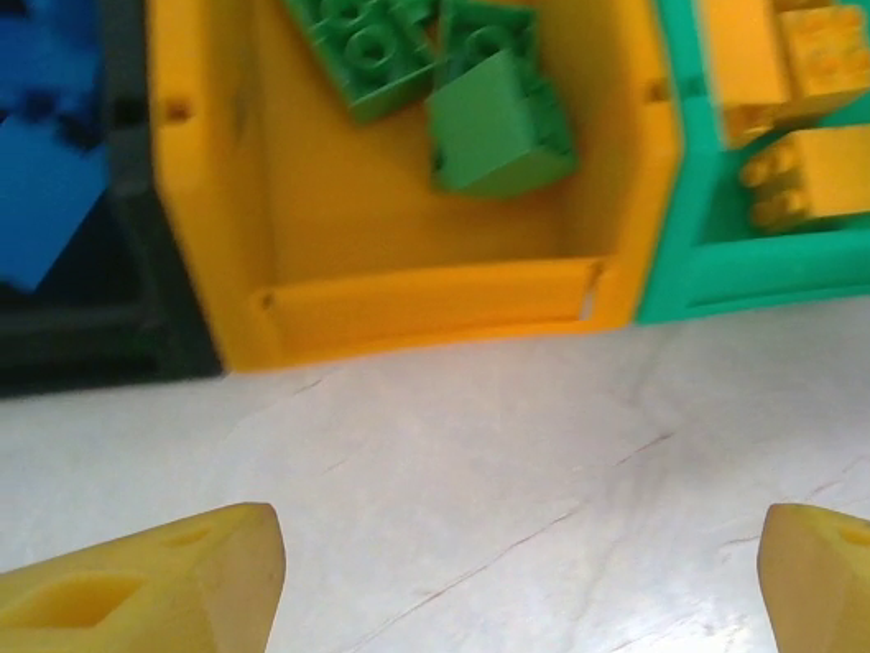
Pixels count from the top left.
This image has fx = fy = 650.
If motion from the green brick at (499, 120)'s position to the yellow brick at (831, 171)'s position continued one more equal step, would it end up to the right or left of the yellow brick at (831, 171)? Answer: right
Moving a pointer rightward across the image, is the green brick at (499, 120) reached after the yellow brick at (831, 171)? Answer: no
